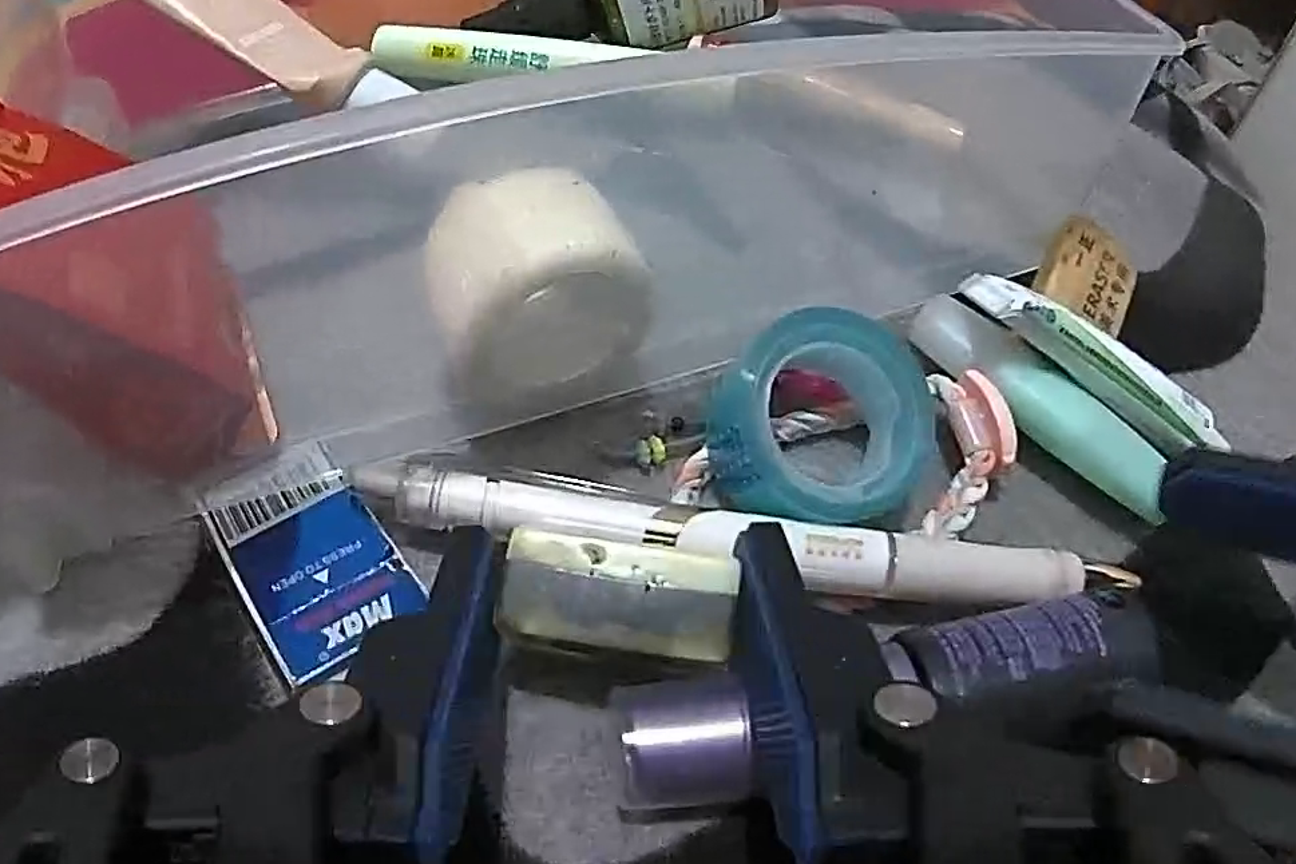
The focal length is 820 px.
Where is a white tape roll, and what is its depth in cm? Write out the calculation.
Pixel: (535, 272)
Opposite edges: (432, 311), (636, 245)
Size in pixels = √((636 − 432)² + (311 − 245)²) = 214 px
Actual size ≈ 3.3 cm
Distance = focal length × actual size ÷ size in pixels = 820 × 3.3 ÷ 214 = 12.6 cm
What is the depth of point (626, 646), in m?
0.115
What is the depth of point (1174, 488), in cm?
11.7
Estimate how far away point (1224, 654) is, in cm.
13.0
